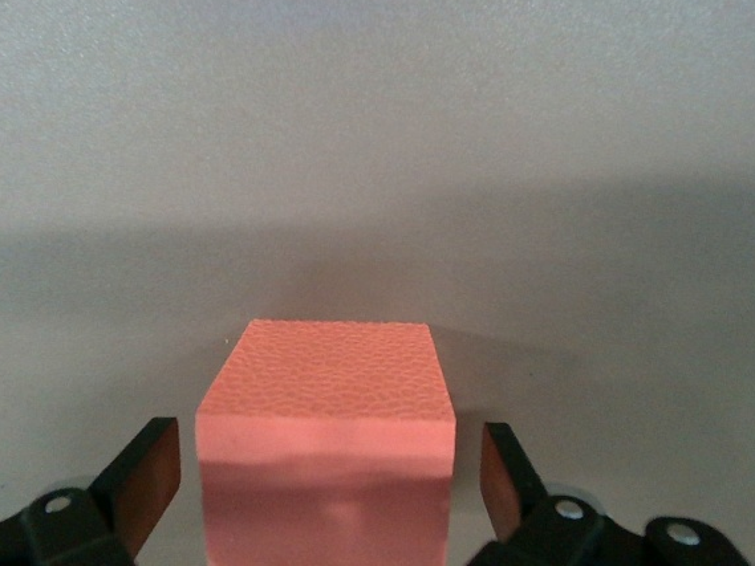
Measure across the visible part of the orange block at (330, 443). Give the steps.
Physical span ~ 5.8 cm
Edge pixels: (197, 443), (453, 443)
Apparent span = 453 - 197 = 256 px
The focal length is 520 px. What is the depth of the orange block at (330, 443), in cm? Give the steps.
Distance from the camera = focal length * physical span / apparent span = 520 * 5.8 / 256 = 11.8 cm
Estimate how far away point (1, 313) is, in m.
0.170
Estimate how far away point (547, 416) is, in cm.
17.7
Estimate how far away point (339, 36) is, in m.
0.149
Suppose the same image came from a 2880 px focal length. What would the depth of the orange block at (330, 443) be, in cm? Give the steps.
Distance from the camera = focal length * physical span / apparent span = 2880 * 5.8 / 256 = 65.2 cm
